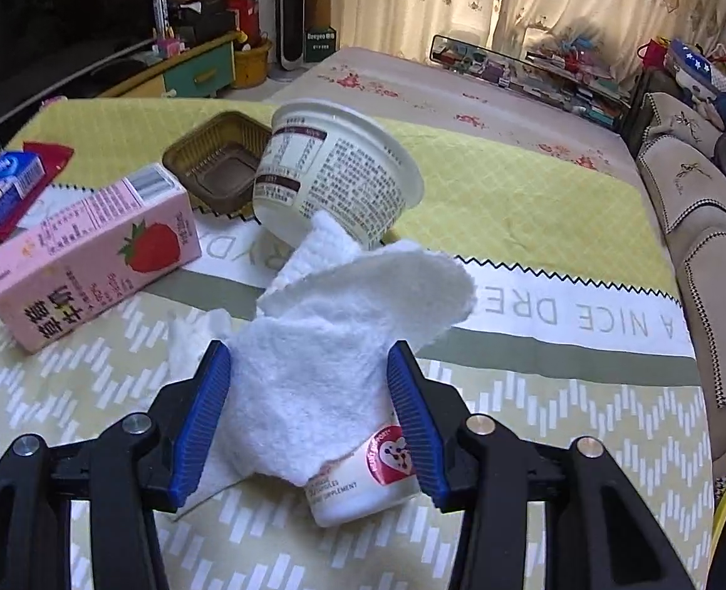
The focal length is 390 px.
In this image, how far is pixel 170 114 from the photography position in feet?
0.899

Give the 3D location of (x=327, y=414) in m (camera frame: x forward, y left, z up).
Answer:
(0.116, 0.010, -0.038)

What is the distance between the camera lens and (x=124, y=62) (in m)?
1.238

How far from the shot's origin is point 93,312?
0.176 metres

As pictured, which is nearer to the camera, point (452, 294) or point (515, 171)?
point (452, 294)

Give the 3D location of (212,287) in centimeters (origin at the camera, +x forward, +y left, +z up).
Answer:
(20.2, 8.3, 0.3)

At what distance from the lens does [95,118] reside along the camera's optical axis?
272 mm

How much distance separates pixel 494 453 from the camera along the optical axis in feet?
0.239

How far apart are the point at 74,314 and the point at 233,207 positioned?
0.121 meters

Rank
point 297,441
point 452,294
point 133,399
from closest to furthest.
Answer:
point 297,441 → point 452,294 → point 133,399

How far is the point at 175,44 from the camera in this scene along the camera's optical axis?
132.4 centimetres

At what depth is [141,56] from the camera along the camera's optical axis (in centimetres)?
128.6

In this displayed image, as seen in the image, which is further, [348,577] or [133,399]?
[133,399]

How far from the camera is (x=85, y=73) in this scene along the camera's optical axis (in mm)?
1143

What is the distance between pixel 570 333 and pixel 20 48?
1.776 m

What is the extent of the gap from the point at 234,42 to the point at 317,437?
2186 millimetres

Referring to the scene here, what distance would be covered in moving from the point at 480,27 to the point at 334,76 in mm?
1222

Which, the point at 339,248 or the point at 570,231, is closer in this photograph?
the point at 339,248

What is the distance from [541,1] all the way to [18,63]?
2.872 metres

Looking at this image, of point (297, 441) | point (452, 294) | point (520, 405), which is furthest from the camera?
point (520, 405)

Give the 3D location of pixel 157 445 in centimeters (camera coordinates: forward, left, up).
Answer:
(6.9, 4.2, -3.3)

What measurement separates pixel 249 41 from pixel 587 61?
6.973 ft

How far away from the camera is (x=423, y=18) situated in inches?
81.46
